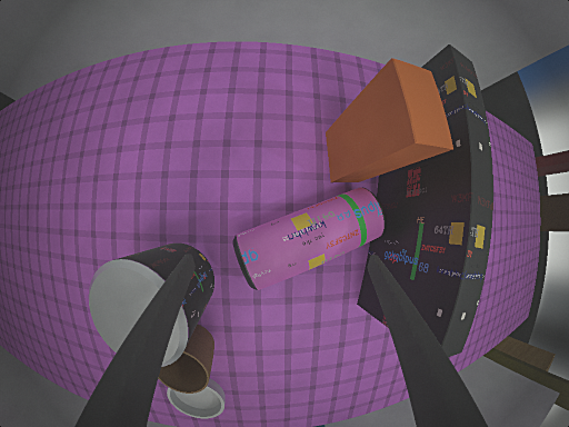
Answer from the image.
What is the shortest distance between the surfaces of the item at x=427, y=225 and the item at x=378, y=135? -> about 1.0 inches
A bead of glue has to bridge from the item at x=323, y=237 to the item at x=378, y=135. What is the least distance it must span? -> about 0.4 inches
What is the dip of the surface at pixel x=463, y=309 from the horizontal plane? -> about 0 degrees
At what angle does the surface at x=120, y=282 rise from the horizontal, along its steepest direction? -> about 0 degrees
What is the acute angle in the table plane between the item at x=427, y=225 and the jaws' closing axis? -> about 80 degrees
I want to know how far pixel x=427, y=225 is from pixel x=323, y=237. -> about 3.4 inches
